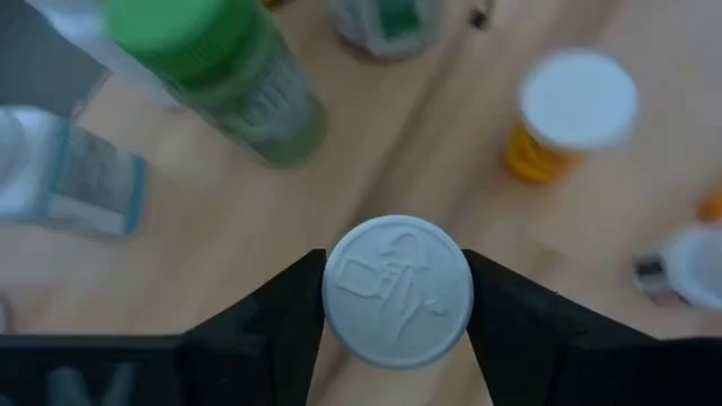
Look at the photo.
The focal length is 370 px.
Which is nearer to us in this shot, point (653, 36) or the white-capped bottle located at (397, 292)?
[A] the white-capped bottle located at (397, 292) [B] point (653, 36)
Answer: A
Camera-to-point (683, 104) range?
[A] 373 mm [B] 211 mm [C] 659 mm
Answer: B
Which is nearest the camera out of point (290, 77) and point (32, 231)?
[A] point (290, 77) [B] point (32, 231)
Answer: A
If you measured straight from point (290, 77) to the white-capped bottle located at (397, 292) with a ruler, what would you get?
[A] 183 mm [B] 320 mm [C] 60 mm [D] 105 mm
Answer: D
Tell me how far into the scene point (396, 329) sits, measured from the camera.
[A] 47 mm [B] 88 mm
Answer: B
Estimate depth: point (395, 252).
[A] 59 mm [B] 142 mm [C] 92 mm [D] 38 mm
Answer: C
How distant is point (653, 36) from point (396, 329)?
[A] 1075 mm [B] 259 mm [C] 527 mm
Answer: B
